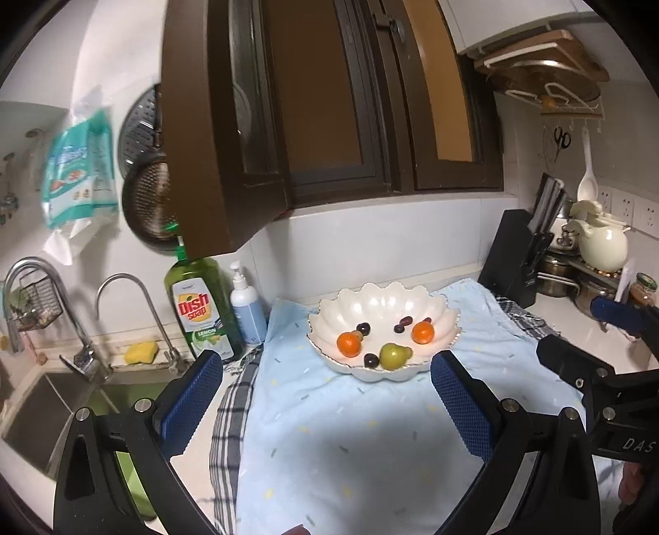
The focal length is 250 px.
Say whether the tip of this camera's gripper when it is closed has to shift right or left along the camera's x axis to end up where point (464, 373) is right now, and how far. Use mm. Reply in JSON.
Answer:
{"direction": "right", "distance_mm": 56}

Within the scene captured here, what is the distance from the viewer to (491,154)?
1.932 feet

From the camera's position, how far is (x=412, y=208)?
0.541 meters

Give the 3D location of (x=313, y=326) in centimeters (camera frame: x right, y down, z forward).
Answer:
(-2.4, 8.7, 46.6)

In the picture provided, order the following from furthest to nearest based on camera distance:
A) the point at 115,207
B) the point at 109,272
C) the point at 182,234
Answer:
the point at 109,272 > the point at 115,207 > the point at 182,234

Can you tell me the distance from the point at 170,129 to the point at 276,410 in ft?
1.293

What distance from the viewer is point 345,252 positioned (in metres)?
0.552

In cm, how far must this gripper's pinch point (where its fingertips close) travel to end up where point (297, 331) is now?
43.0

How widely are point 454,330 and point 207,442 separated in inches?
17.39

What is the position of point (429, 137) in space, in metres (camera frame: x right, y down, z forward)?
(0.268, -0.369, 0.543)

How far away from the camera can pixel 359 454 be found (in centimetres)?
27.0

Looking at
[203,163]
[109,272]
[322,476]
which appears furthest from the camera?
[109,272]

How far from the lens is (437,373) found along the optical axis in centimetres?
10.3

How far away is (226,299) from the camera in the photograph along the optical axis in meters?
0.455

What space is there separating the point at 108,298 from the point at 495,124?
47.98 inches

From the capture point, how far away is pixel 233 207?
22.9cm

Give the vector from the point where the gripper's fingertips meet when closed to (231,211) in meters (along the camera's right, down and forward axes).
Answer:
(-0.091, -0.100, 0.094)

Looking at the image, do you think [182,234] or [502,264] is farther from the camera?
[502,264]

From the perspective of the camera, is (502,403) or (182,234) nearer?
(502,403)

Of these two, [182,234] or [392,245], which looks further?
[392,245]

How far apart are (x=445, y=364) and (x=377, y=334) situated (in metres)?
0.412

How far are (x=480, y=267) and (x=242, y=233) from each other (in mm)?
658

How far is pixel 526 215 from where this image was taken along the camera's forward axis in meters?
0.449

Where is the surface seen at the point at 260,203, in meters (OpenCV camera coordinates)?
(-0.087, -0.101, 0.316)

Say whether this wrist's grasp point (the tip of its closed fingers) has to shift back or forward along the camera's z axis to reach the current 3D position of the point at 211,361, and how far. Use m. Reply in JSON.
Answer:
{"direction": "back", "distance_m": 0.031}

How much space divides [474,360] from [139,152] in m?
0.769

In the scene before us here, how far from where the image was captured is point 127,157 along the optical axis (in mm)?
366
